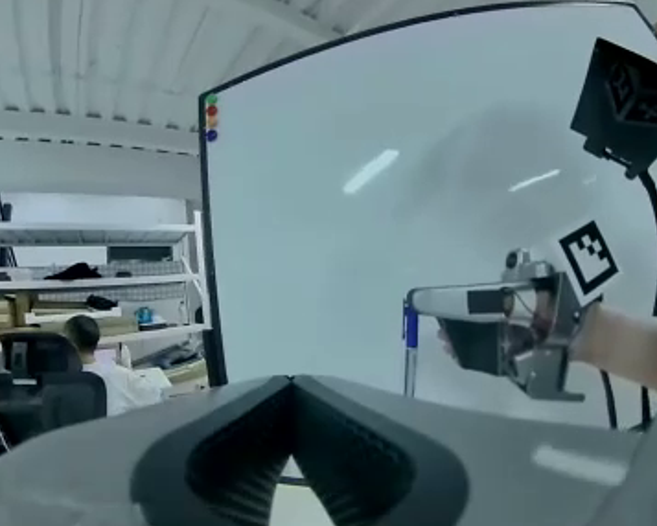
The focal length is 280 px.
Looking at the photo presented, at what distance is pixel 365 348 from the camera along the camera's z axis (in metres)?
0.466

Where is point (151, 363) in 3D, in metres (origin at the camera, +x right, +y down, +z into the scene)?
(-1.348, 0.827, 1.868)

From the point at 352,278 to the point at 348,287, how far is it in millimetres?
17

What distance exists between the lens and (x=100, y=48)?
1.076 meters

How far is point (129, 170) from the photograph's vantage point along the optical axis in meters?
2.246

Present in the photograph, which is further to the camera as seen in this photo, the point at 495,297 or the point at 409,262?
the point at 409,262

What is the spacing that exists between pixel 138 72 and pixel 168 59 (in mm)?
251

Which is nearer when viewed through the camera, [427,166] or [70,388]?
[427,166]

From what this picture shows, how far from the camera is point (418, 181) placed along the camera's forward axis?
0.455 metres

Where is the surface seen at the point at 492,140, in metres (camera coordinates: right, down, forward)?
(0.286, -0.200, 0.427)

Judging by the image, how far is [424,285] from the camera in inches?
17.69

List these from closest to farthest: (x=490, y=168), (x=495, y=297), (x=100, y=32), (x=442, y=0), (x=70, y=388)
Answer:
(x=495, y=297), (x=490, y=168), (x=70, y=388), (x=100, y=32), (x=442, y=0)

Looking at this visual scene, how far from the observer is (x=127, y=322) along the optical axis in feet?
5.365

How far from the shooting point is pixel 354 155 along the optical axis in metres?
0.479

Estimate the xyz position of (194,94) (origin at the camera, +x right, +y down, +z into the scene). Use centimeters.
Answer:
(-103.6, -134.4, 179.9)

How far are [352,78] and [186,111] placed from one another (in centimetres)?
216.9

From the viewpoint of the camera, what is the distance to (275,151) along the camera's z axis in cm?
51.3

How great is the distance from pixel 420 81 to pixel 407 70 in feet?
0.116

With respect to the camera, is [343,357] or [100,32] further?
[100,32]

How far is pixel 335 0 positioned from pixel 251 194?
1.652 m

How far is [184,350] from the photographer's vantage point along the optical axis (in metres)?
2.111

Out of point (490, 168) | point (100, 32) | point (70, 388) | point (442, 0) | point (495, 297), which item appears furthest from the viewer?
point (442, 0)

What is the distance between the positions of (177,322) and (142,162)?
1681mm
